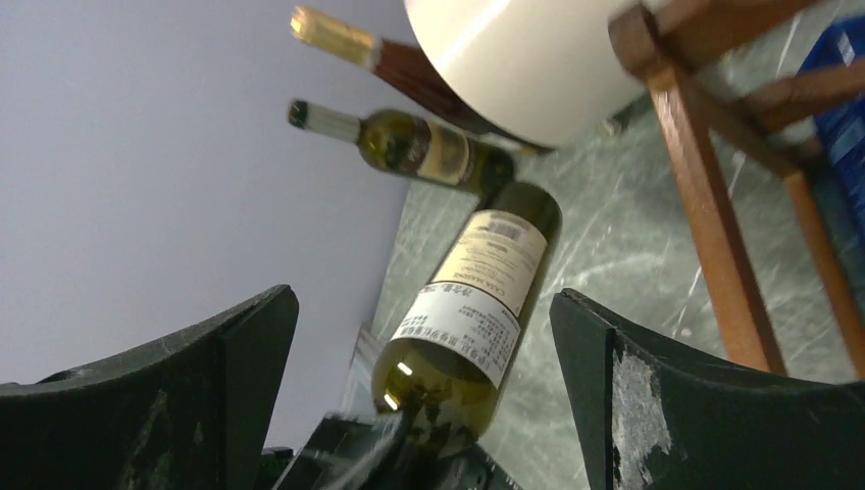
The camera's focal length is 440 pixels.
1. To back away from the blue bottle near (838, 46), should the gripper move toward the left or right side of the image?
left
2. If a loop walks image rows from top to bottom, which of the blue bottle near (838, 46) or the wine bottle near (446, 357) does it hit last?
the wine bottle
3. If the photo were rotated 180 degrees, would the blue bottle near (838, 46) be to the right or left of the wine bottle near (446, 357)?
left
